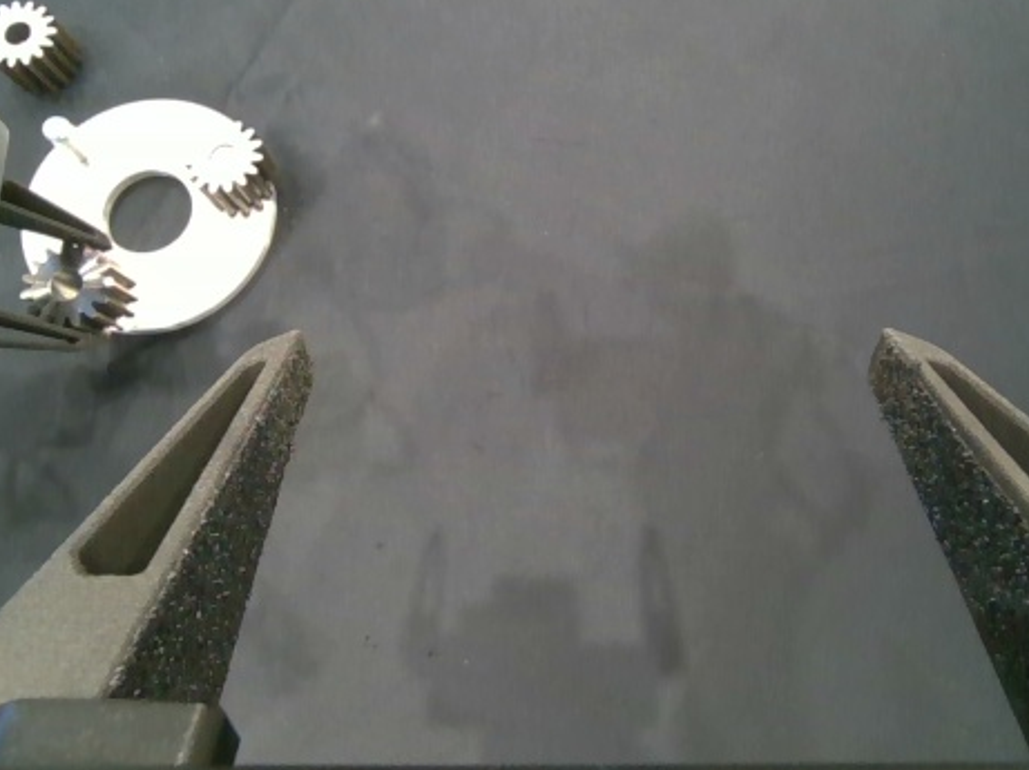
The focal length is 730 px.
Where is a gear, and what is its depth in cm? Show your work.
Location: (233, 175)
Edges: (215, 148), (265, 200)
Apparent span = √((265 - 215)² + (200 - 148)²) = 72 px
Physical span ≈ 3.7 cm
Depth = focal length · physical span / apparent span = 730 · 3.7 / 72 = 37.5 cm
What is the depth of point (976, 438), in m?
0.095
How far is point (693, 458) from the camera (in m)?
0.373
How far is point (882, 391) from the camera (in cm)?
12.0
